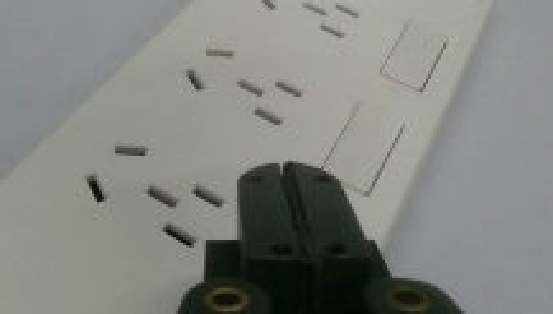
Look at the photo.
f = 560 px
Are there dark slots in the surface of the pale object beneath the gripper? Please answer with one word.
Yes
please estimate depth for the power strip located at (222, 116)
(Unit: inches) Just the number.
6.0
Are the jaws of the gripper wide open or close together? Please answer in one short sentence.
The jaws of the gripper are close together.
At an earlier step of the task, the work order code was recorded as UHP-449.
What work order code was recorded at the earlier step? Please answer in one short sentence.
The recorded work order code was UHP-449.
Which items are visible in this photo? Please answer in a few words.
A white power strip and a black gripper.
